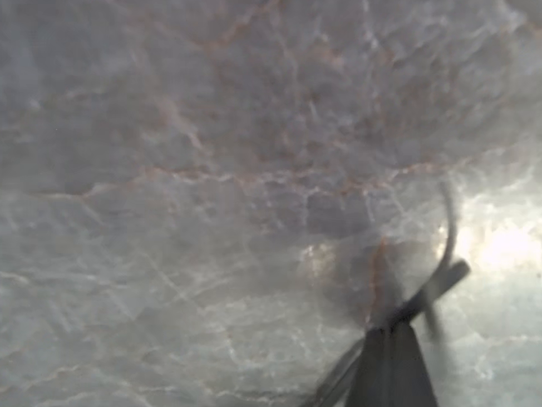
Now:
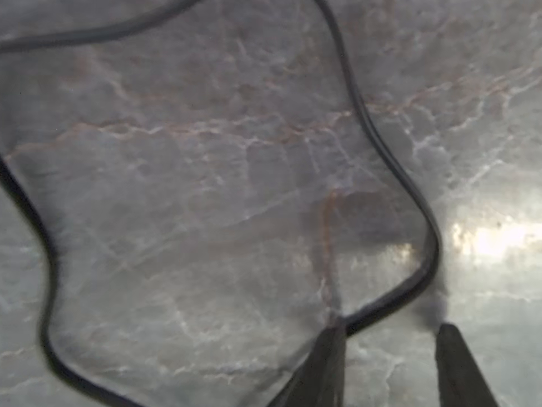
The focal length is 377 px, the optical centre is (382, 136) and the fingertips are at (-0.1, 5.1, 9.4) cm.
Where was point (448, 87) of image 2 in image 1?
[502, 151]
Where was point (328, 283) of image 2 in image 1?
[372, 321]
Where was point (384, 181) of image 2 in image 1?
[434, 232]
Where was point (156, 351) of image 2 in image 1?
[203, 374]
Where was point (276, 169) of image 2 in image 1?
[333, 217]
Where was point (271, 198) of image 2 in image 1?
[326, 242]
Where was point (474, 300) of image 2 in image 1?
[509, 343]
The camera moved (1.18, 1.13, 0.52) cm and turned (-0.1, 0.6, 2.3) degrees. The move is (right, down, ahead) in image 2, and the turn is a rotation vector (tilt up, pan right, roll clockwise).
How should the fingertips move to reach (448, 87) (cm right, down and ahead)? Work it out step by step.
Match in image 1: (502, 151)
Lens distortion: small
With the camera's turn undone = (502, 151) rotated by (0.1, -0.6, -2.3) degrees = (498, 146)
Parallax in y = 146 - 87 = 59 px
Pixels from centre = 146 - 136 = 10 px
Depth = (focal length · move down - pixels from centre · move ahead) / parallax = (377 · 1.13 - 10 · 0.52) / 59 = (426.01 - 5.2) / 59 = 420.81 / 59 = 7.1 cm
Right of the camera = (x - centre x) · depth / focal length = (448 - 382) · 7.1 / 377 = 1.2 cm
Down from the camera = (y - centre y) · depth / focal length = (87 - 136) · 7.1 / 377 = -0.9 cm
Offset = (right, down, depth) - fingertips = (1.2, -0.9, 7.1) - (-0.1, 5.1, 9.4) = (1.3, -6.0, -2.3) cm
Between the fingers? no
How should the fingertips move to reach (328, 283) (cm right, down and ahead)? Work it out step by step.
Match in image 1: (372, 321)
Lens distortion: small
With the camera's turn undone = (372, 321) rotated by (0.1, -0.6, -2.3) degrees = (375, 321)
Parallax in x = 375 - 328 = 47 px
Pixels from centre = 375 - 382 = -7 px
Depth = (focal length · move right - pixels from centre · move ahead) / parallax = (377 · 1.18 - (-7) · 0.52) / 47 = (444.86 - (-3.64)) / 47 = 448.5 / 47 = 9.5 cm
Right of the camera ≈ -1.4 cm
Down from the camera ≈ 3.5 cm
Offset = (right, down, depth) - fingertips = (-1.4, 3.5, 9.5) - (-0.1, 5.1, 9.4) = (-1.3, -1.6, 0.1) cm
Between the fingers? maybe
